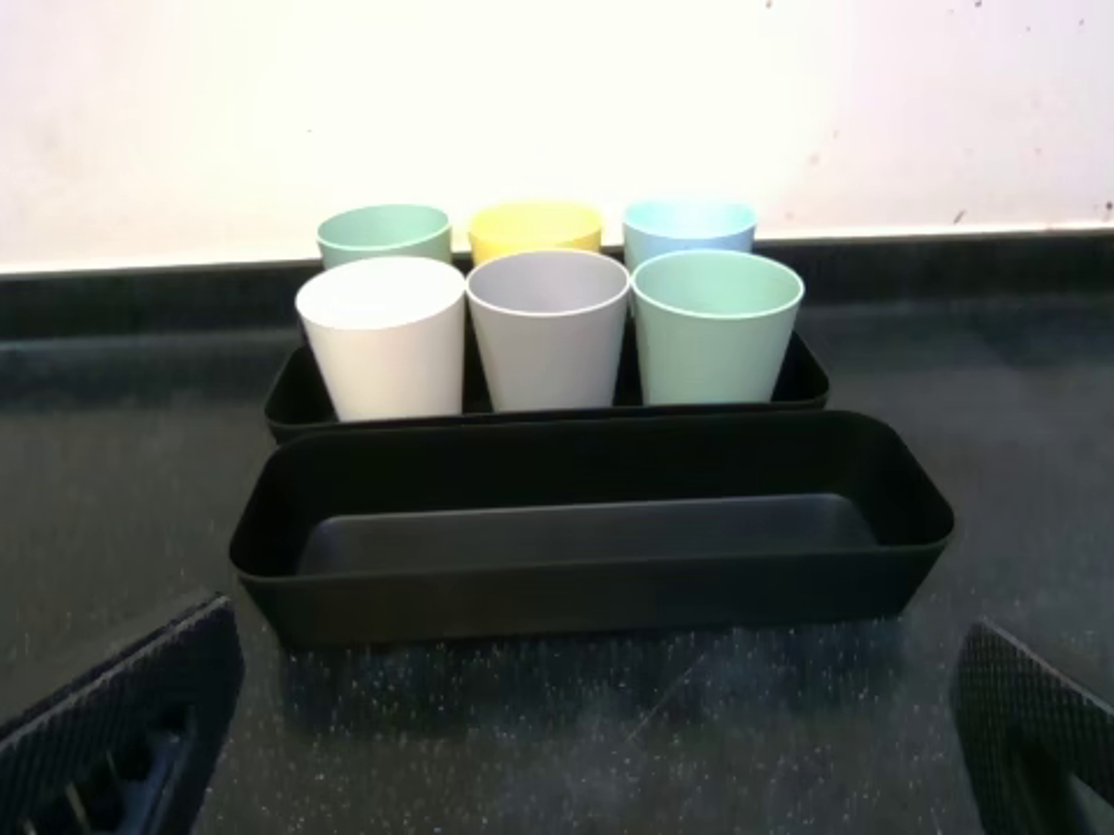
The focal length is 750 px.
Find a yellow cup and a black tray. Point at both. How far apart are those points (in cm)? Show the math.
Yellow cup: at (497, 223), depth ≈ 47.9 cm
Black tray: at (704, 520), depth ≈ 35.9 cm
Gap in the image plane ≈ 20.4 cm
Depth gap = 47.9 - 35.9 = 12.0 cm
Total distance = √(gap in the image plane² + depth gap²) = √(20.4² + 12.0²) = 23.7 cm
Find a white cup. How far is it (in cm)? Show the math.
Pixel: (400, 332)
Edges: (309, 342), (462, 334)
Size in pixels = √((462 - 309)² + (342 - 334)²) = 153 px
Physical size ≈ 7.2 cm
Distance from the camera = focal length · physical size / size in pixels = 750 · 7.2 / 153 = 35.3 cm
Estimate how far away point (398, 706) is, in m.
0.280
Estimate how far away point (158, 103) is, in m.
0.510
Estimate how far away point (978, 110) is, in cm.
54.5
